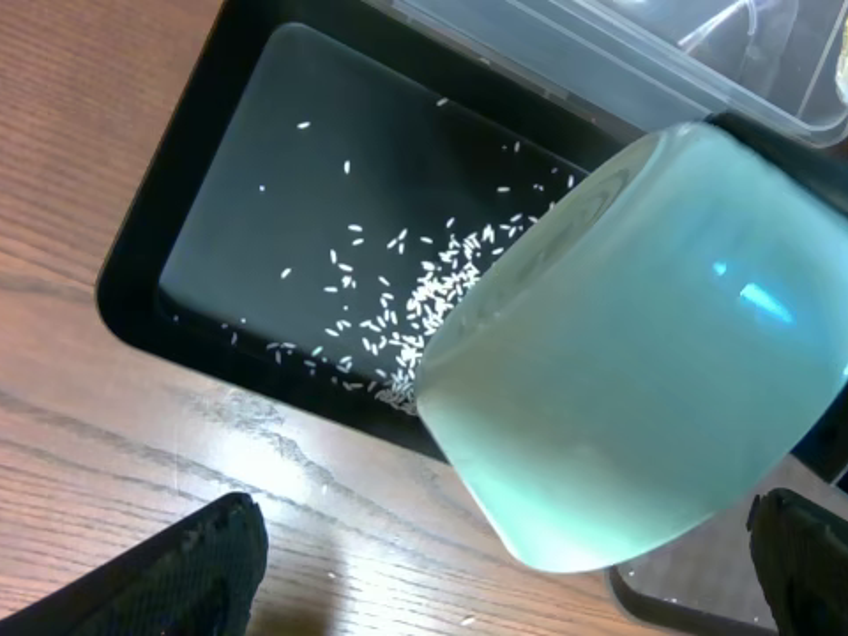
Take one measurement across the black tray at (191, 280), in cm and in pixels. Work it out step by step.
Real span ~ 20.5 cm
Edges: (274, 398), (436, 43)
Span in pixels = sqrt((436 - 274)**2 + (398 - 43)**2) = 390 px
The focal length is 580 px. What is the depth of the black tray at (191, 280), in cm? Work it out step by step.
Depth = focal length * real span / span in pixels = 580 * 20.5 / 390 = 30.5 cm
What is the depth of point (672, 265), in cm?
10.1
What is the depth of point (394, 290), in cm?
31.5
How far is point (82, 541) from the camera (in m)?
0.291
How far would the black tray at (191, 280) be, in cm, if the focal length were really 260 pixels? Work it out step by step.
Depth = focal length * real span / span in pixels = 260 * 20.5 / 390 = 13.7 cm
